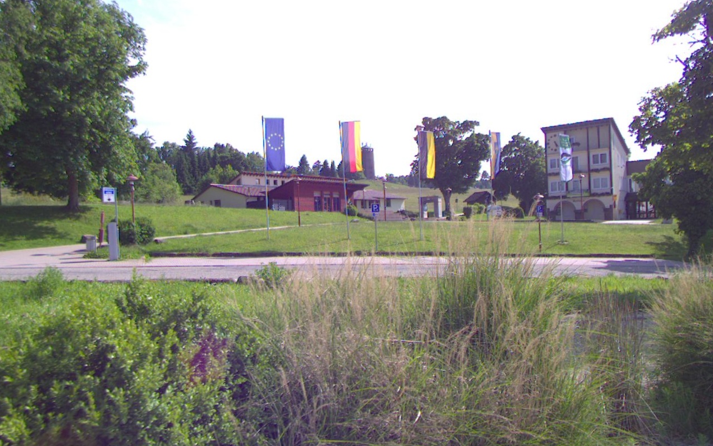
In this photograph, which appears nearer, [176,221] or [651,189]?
[651,189]

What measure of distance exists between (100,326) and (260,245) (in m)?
22.8

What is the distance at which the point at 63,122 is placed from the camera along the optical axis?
30036mm

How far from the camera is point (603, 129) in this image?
238ft

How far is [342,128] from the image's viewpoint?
3392 centimetres

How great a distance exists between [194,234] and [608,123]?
2367 inches

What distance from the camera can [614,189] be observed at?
246 ft

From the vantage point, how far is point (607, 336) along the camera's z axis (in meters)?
4.15

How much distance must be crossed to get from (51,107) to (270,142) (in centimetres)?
1294

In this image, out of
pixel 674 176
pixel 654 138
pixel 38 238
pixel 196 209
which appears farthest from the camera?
pixel 196 209

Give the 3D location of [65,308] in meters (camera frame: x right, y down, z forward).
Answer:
(-4.17, 1.17, 7.57)

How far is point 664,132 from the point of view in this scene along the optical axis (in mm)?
15199

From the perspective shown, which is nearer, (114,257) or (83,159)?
(114,257)

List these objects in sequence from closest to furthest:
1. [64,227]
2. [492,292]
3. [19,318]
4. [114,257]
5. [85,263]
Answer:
[492,292] < [19,318] < [85,263] < [114,257] < [64,227]

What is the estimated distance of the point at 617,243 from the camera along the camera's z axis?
3706cm

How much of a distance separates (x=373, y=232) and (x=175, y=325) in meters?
28.1

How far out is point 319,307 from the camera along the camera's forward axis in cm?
313

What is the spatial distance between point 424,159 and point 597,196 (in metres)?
44.3

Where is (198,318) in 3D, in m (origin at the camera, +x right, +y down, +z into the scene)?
(-2.28, 1.31, 7.67)

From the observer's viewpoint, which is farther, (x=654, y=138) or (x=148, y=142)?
(x=148, y=142)

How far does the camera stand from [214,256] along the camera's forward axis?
25.5m

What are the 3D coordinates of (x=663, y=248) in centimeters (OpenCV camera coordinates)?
(1919, 159, 3559)

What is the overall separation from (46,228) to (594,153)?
64.6 m
